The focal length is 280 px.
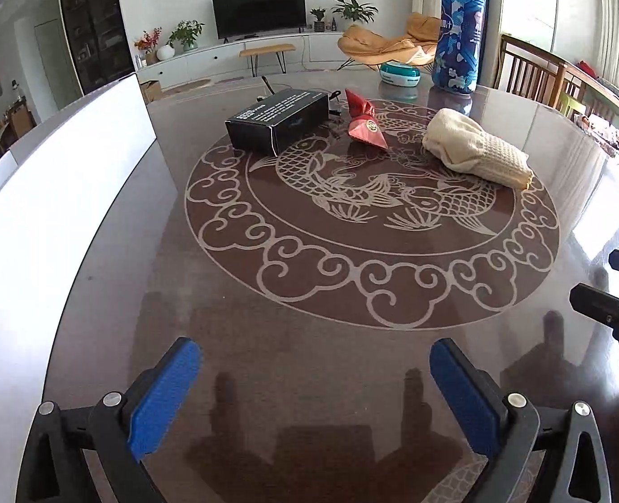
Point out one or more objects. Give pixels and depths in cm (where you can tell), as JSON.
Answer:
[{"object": "white container", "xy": [50, 218]}, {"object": "black box", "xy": [276, 118], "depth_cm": 22.6}, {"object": "television", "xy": [259, 11]}, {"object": "tabletop", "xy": [319, 300], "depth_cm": 14.6}]

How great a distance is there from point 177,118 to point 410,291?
40.0cm

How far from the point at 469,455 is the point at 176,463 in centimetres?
13.8

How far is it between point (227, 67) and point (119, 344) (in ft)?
9.363

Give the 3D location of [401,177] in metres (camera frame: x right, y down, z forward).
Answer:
(0.076, -0.062, 0.216)

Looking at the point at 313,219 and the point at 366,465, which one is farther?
the point at 313,219

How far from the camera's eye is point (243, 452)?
0.317 feet

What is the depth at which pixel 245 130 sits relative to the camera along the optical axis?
23.0cm

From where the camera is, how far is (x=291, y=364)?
4.88 inches

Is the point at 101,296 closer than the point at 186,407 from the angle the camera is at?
No

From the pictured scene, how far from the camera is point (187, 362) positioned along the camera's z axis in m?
0.097

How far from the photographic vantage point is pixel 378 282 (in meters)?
0.151

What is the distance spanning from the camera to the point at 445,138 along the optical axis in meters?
0.202

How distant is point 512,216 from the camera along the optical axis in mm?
183

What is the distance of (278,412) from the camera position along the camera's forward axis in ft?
0.357

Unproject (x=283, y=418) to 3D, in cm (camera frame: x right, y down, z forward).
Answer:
(-1.2, 7.4, 10.7)

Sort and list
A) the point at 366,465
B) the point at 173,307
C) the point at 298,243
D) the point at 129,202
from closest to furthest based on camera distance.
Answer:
the point at 366,465, the point at 173,307, the point at 298,243, the point at 129,202

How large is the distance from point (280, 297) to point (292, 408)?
0.195ft
